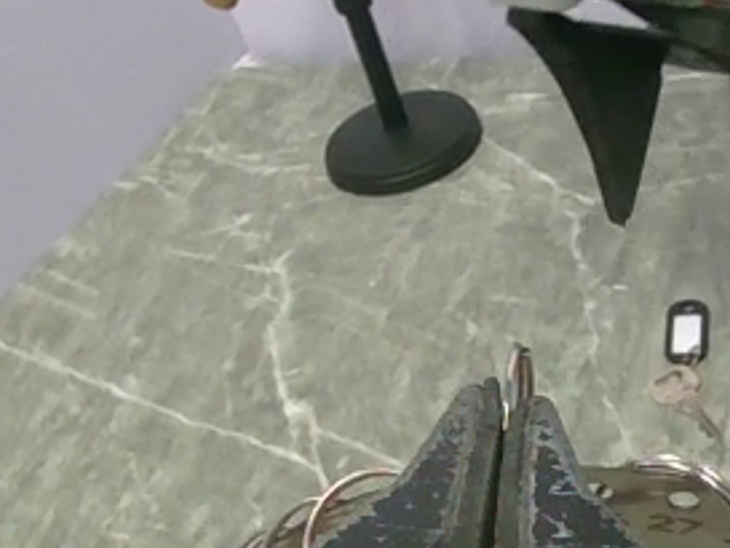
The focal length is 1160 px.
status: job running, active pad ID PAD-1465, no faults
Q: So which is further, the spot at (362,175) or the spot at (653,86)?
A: The spot at (362,175)
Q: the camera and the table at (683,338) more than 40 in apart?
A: No
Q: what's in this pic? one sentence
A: A wrist-camera view of gripper jaws holding a small metal ring over a grey-green marbled surface, with a tagged key and a round black stand base nearby.
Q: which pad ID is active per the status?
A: The active pad ID is PAD-1465.
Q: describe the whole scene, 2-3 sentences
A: Two worn dark jaws reach in from the bottom edge with a thin metal ring at their tips, above a grey-green surface with white veins. A key with a black-framed tag lies on the right, and a black stand with a round base is near the top. Another dark tapered shape hangs in at the upper right, and a pale plain area fills the upper left.
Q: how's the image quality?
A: Soft and slightly blurry, evenly lit.
